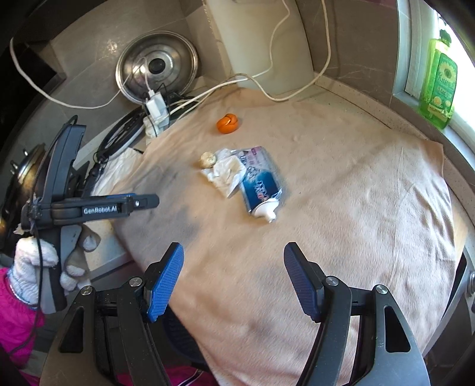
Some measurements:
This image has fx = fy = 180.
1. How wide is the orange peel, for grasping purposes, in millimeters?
49
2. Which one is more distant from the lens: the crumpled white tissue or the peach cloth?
crumpled white tissue
